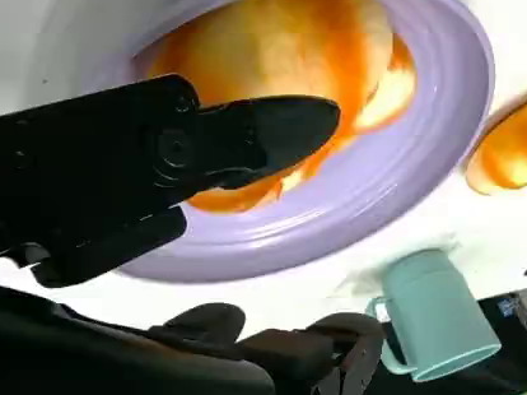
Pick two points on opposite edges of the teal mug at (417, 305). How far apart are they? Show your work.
Physical size ≈ 11.4 cm
Edges: (396, 262), (451, 373)
Apparent size = √((451 − 396)² + (373 − 262)²) = 124 px
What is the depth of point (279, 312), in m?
0.458
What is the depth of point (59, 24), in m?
0.156
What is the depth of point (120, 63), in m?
0.148
